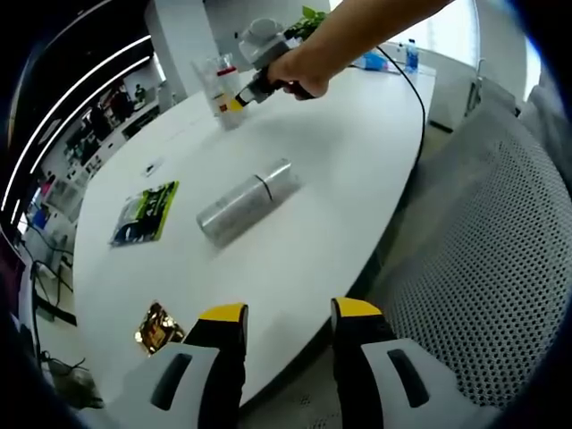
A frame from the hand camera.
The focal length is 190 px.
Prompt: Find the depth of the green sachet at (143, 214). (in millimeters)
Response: Around 248 millimeters

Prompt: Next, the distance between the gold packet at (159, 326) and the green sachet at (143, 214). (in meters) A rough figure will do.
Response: Around 0.19 meters

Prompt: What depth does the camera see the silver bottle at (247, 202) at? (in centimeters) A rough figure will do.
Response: Around 19 centimeters

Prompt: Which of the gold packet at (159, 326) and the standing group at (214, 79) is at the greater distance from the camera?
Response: The standing group

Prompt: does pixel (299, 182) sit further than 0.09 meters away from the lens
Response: Yes

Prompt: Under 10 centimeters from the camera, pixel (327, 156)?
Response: No

